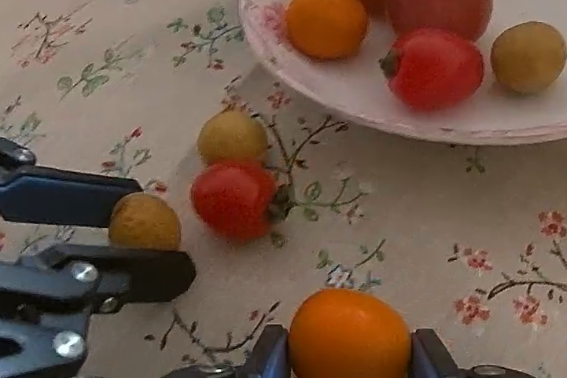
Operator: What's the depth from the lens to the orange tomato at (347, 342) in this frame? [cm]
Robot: Its depth is about 13 cm.
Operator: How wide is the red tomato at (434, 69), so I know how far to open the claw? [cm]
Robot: I'd put it at 3 cm.
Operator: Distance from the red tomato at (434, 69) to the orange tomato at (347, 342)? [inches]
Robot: Close to 4 in.
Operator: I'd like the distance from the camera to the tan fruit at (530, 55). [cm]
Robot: Roughly 20 cm from the viewpoint.
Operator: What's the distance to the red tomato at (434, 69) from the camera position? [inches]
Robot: Somewhere near 8 in.
